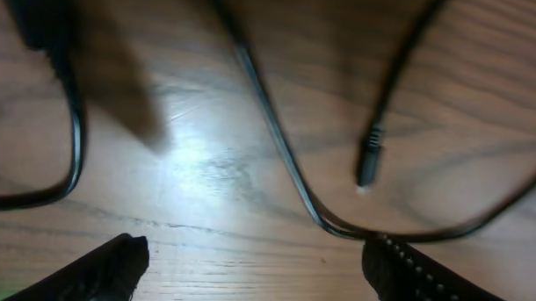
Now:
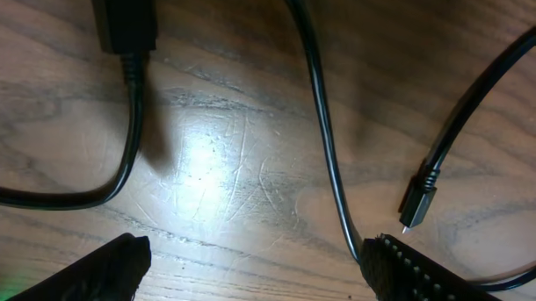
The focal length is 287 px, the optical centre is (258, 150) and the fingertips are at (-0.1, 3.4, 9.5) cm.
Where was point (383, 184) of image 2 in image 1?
[333, 149]
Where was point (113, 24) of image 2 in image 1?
[27, 21]
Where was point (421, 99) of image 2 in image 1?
[352, 62]
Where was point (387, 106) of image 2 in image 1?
[322, 72]
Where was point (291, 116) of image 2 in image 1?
[228, 92]
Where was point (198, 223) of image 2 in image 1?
[162, 206]
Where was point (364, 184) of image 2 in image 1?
[314, 151]
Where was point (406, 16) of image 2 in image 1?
out of view
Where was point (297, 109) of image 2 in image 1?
[233, 85]
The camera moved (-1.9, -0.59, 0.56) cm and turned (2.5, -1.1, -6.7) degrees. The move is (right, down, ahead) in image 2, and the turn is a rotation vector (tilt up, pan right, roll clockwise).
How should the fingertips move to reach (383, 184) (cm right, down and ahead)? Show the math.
Match in image 1: (333, 149)
Lens distortion: small
Without the rotation = (333, 149) rotated by (-2.5, 1.1, 6.7) degrees = (338, 171)
Parallax in x = 338 - 383 = -45 px
Pixels from centre = 338 - 258 = 80 px
Depth = (focal length * move right - pixels from centre * move ahead) / parallax = (287 * (-1.9) - 80 * 0.56) / (-45) = (-545.3 - 44.8) / (-45) = -590.1 / (-45) = 13.1 cm
Right of the camera = (x - centre x) * depth / focal length = (383 - 258) * 13.1 / 287 = 5.7 cm
Down from the camera = (y - centre y) * depth / focal length = (184 - 150) * 13.1 / 287 = 1.6 cm
Offset = (right, down, depth) - fingertips = (5.7, 1.6, 13.1) - (-0.1, 3.4, 9.5) = (5.8, -1.8, 3.6) cm
If I closed now, would that point be between the fingertips? no
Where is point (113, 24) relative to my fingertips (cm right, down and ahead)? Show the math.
Match in image 1: (27, 21)
Lens distortion: small
Without the rotation = (27, 21) rotated by (-2.5, 1.1, 6.7) degrees = (56, 13)
Parallax in x = 56 - 113 = -57 px
Pixels from centre = 56 - 258 = -202 px
Depth = (focal length * move right - pixels from centre * move ahead) / parallax = (287 * (-1.9) - (-202) * 0.56) / (-57) = (-545.3 - (-113.12)) / (-57) = -432.18 / (-57) = 7.6 cm
Right of the camera = (x - centre x) * depth / focal length = (113 - 258) * 7.6 / 287 = -3.8 cm
Down from the camera = (y - centre y) * depth / focal length = (24 - 150) * 7.6 / 287 = -3.3 cm
Offset = (right, down, depth) - fingertips = (-3.8, -3.3, 7.6) - (-0.1, 3.4, 9.5) = (-3.7, -6.7, -1.9) cm
If I closed now, would that point be between the fingertips? no
